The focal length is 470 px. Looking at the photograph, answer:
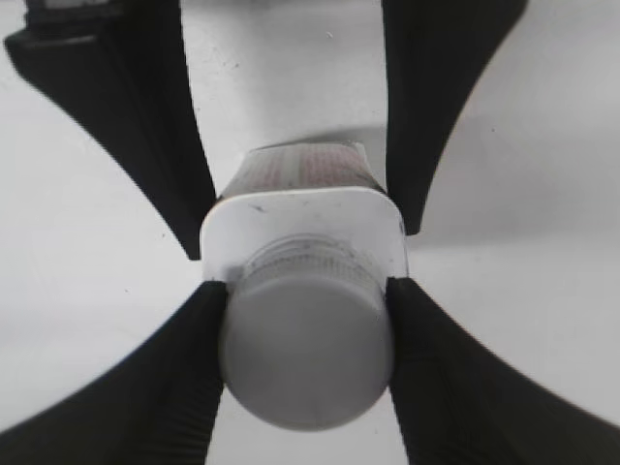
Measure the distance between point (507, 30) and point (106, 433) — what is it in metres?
0.093

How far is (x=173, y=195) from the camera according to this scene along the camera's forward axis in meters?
0.116

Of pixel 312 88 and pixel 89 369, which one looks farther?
pixel 89 369

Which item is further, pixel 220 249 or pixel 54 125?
pixel 54 125

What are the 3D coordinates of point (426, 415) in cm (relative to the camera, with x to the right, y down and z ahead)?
(2.1, 3.7, 8.8)

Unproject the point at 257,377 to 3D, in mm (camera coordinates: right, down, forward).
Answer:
(-11, 34, 99)

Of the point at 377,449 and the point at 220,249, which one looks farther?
the point at 377,449

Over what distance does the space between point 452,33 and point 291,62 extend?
12.1 centimetres

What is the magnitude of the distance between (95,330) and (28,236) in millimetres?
56

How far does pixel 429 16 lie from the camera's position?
8.9cm

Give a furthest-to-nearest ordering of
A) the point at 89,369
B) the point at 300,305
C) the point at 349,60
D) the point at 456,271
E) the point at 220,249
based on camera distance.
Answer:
1. the point at 89,369
2. the point at 456,271
3. the point at 349,60
4. the point at 220,249
5. the point at 300,305

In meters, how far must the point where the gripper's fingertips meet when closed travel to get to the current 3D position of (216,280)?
0.025

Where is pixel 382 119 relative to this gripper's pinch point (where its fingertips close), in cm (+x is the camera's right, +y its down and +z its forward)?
(3.2, -6.7, 8.7)

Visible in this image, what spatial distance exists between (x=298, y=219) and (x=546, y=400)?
66 millimetres

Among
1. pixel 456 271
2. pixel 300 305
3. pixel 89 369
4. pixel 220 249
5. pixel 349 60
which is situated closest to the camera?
pixel 300 305

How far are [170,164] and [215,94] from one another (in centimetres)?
10.5

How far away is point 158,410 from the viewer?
6.9 cm

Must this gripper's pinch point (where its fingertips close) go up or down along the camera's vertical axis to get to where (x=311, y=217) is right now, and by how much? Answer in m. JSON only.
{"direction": "up", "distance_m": 0.025}

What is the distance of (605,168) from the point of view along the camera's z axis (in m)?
0.210

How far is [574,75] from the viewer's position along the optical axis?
0.201 m

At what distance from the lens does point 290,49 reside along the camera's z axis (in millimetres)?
201

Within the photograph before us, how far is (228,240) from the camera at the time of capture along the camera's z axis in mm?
120

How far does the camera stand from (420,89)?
10.1 centimetres

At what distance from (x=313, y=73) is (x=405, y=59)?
0.363 feet

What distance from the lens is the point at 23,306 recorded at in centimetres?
23.9

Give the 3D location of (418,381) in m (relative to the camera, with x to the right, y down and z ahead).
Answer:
(0.021, 0.032, 0.092)

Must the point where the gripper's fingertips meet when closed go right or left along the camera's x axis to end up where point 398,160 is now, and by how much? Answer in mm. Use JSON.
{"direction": "right", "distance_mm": 22}
